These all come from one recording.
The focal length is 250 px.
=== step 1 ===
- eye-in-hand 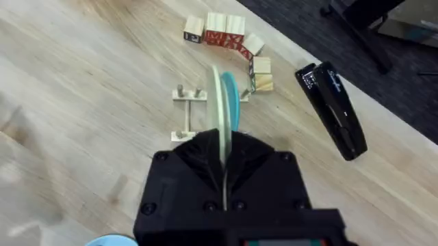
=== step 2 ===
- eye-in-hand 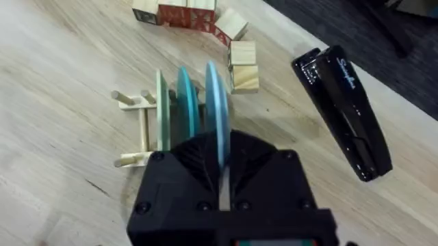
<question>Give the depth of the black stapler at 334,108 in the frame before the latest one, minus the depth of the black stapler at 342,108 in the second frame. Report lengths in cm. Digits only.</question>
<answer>11.6</answer>
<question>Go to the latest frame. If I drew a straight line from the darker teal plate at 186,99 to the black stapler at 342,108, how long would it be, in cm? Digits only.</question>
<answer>19.4</answer>
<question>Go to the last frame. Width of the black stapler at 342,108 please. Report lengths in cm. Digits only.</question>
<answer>6.1</answer>
